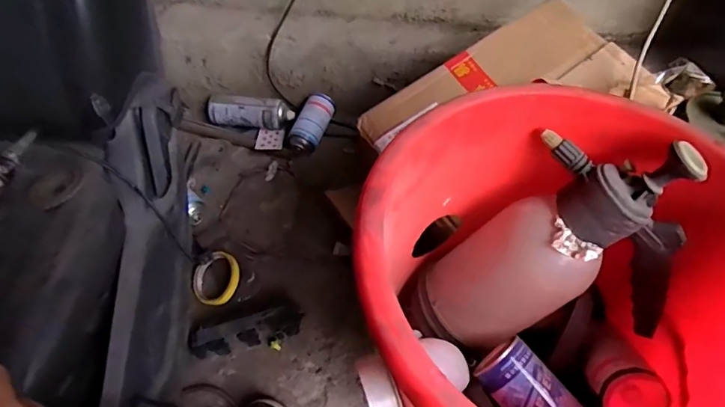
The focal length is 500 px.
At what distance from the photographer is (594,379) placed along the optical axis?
0.541 metres

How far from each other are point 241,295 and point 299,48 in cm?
54.2

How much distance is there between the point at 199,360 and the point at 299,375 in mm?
171

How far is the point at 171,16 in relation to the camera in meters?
1.053

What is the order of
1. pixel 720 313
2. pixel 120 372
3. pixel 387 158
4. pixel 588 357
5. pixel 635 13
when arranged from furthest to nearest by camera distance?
1. pixel 635 13
2. pixel 120 372
3. pixel 588 357
4. pixel 720 313
5. pixel 387 158

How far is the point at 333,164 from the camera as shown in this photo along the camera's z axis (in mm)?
1102

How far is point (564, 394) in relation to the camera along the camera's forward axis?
1.682 feet

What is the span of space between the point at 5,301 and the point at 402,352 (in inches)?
19.67

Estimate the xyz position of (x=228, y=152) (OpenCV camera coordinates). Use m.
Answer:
(-0.298, -0.113, 1.109)

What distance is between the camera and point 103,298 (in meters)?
0.679

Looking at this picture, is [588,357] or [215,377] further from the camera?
[215,377]

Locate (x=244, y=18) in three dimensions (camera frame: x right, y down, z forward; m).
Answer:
(-0.260, -0.409, 1.096)

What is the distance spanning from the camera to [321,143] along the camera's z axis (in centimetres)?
112.1

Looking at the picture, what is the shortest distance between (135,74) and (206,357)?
0.470 metres

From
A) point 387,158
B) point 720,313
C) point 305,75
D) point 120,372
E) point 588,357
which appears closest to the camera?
point 387,158

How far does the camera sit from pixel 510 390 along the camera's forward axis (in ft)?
1.695

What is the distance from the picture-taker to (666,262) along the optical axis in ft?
1.651

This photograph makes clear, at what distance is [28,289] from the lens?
0.584 m

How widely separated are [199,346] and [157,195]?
0.262m

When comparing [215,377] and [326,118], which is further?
[326,118]

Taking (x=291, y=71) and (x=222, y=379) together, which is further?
(x=291, y=71)

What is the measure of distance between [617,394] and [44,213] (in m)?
0.723

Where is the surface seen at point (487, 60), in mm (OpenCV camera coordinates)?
(213, -244, 849)
